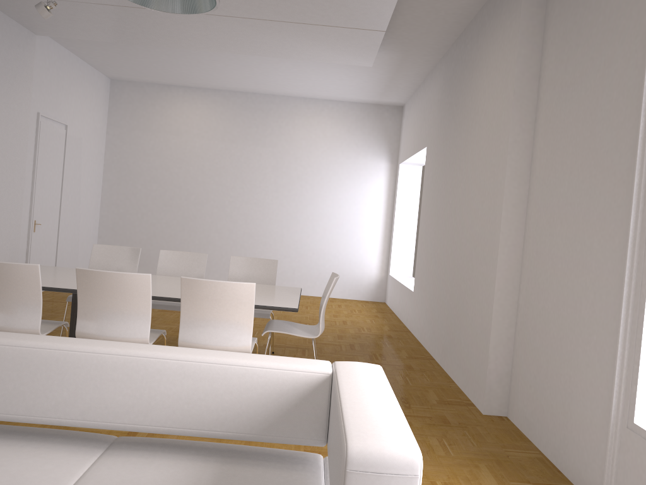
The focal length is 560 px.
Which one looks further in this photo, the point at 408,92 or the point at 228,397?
the point at 408,92

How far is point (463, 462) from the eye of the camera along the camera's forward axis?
3324 millimetres

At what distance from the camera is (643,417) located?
2655 millimetres

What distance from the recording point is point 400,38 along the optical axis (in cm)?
638

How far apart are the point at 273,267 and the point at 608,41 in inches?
137

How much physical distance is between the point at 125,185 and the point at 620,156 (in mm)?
8588

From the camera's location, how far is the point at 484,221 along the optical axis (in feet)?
15.2

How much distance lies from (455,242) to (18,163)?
5.22 m

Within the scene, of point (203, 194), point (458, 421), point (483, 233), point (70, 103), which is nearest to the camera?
point (458, 421)

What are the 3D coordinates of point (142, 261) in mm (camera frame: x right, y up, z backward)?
(-3195, -538, -9922)

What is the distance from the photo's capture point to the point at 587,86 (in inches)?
135

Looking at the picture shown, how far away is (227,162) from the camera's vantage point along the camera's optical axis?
9909mm

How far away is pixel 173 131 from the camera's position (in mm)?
9881

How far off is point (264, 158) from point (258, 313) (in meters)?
5.26

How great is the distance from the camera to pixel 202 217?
9.92m

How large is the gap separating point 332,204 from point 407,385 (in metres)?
5.45

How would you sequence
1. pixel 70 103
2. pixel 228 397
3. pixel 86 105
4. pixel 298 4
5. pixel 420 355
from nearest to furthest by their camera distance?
1. pixel 228 397
2. pixel 298 4
3. pixel 420 355
4. pixel 70 103
5. pixel 86 105

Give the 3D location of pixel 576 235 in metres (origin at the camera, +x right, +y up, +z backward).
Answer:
(1.53, -0.03, -3.39)

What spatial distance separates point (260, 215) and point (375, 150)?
2.33 meters

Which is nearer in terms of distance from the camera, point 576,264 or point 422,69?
point 576,264

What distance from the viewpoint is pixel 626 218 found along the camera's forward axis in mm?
2866

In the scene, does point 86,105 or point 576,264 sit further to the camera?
point 86,105

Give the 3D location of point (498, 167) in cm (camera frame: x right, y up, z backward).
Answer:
(138, 50, -441)
